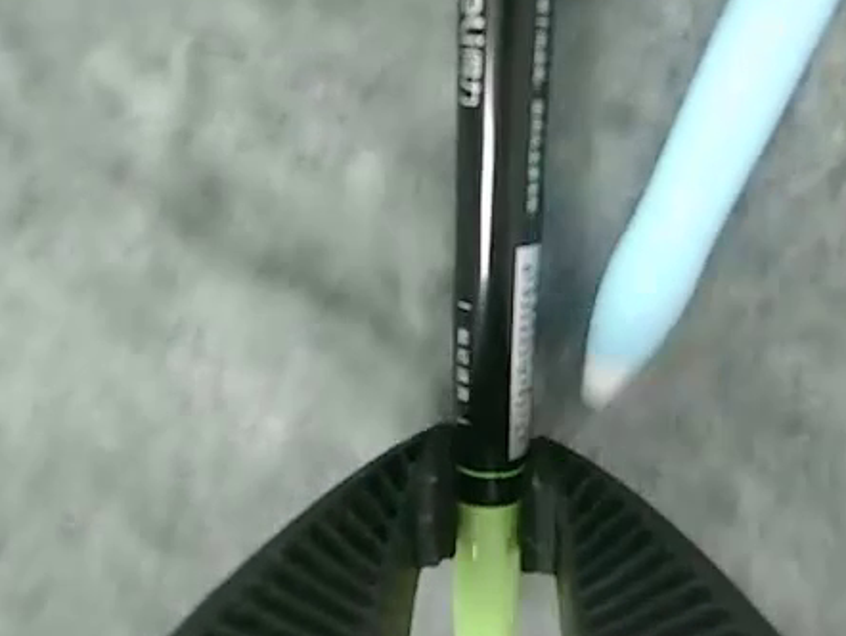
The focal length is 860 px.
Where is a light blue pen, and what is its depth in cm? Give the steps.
Position in the image: (783, 2)
Edges: (684, 103), (766, 145)
Apparent span = sqrt((766 - 684)^2 + (145 - 103)^2) = 92 px
True span ≈ 1.1 cm
Distance = focal length * true span / apparent span = 860 * 1.1 / 92 = 10.3 cm
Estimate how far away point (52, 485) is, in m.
0.12
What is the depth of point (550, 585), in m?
0.13
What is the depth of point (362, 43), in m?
0.10
